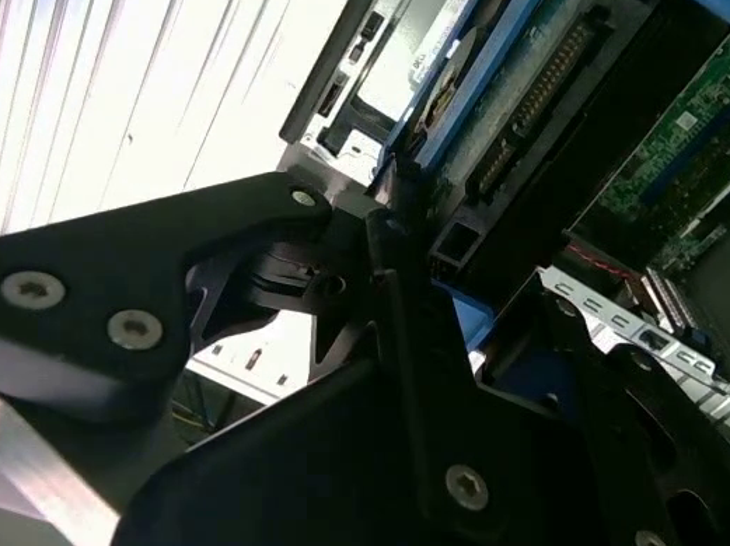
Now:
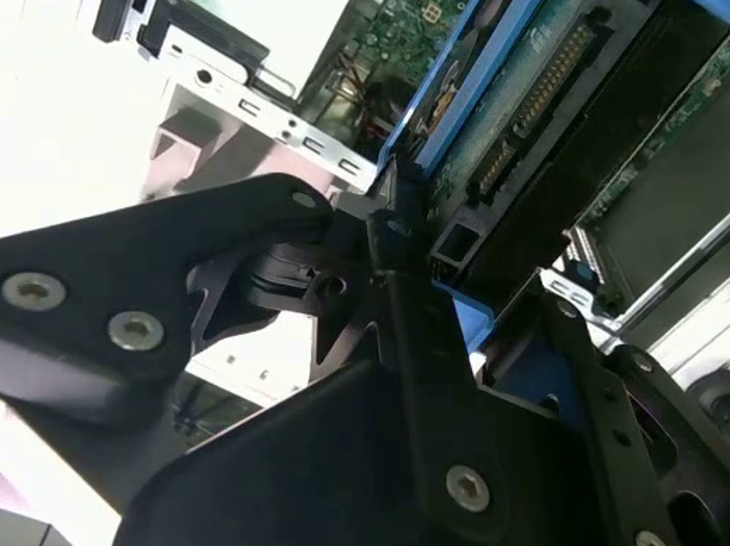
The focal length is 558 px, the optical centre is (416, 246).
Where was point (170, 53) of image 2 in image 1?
[345, 151]
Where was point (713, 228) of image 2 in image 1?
out of view
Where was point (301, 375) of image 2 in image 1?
hidden
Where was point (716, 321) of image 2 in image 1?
out of view
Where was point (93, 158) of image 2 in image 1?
hidden
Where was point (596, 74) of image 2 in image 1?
moved
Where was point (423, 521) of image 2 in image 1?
on the gripper
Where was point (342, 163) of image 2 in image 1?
hidden
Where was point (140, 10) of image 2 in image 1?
[320, 112]
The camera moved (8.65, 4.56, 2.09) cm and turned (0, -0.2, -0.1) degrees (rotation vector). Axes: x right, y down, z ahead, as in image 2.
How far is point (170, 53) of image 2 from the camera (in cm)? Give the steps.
In image 1: (345, 151)
Lens distortion: small
With the camera's turn undone = (345, 151) rotated by (0, 0.2, 0.1) degrees = (347, 151)
Parallax in x = 347 - 170 = 177 px
Pixels from centre = 347 - 416 = -69 px
Depth = (focal length * move right - pixels from centre * move ahead) / parallax = (558 * 8.65 - (-69) * 2.09) / 177 = (4826.7 - (-144.21)) / 177 = 4970.91 / 177 = 28.1 cm
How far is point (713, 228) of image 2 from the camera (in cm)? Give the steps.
In image 1: out of view, so can't triangulate
Depth by eye ≈ 31.0 cm
